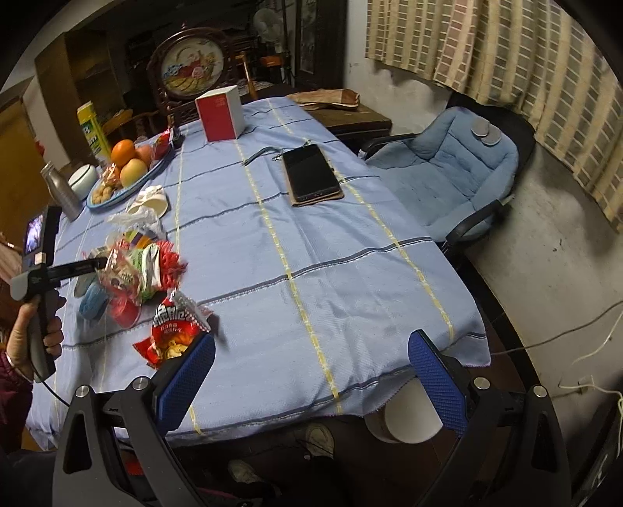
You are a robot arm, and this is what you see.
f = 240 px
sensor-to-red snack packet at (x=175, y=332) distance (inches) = 8.9
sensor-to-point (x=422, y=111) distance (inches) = 38.5
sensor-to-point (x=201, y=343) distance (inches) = 3.8
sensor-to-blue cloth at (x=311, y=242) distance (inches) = 13.2
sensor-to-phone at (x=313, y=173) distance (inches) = 15.8
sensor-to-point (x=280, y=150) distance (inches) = 19.3
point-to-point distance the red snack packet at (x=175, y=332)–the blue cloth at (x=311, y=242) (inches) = 8.4
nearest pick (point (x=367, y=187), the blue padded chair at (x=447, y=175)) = point (x=367, y=187)
